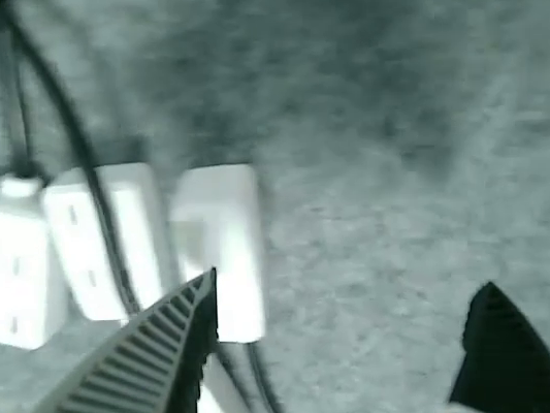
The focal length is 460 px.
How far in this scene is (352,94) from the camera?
0.142m

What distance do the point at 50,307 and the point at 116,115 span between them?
68mm

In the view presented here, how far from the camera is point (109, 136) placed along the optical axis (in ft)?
0.493

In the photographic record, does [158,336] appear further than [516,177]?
No

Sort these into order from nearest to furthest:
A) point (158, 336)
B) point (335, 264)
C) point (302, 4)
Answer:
point (158, 336) < point (302, 4) < point (335, 264)

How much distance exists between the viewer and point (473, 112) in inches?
5.60

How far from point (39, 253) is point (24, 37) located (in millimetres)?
66

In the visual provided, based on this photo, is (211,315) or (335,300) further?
(335,300)

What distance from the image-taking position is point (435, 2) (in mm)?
132

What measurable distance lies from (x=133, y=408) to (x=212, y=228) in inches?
2.50

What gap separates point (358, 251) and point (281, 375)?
60 millimetres

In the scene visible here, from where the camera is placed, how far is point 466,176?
14.9 centimetres

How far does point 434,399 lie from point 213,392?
0.086 meters

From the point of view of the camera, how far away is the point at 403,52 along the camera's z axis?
13.7 centimetres

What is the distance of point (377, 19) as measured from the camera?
5.29 inches

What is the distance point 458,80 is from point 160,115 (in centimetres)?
9.1

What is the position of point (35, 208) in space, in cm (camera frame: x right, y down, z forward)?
(-7.6, 0.0, 14.8)

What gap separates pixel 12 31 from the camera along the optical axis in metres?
0.138

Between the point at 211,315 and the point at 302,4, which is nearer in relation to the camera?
the point at 211,315

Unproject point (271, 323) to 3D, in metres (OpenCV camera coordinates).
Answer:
(-0.001, 0.044, 0.173)

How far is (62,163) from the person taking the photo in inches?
6.09

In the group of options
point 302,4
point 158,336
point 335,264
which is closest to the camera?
point 158,336

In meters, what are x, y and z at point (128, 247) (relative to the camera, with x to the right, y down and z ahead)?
(-0.046, 0.013, 0.144)
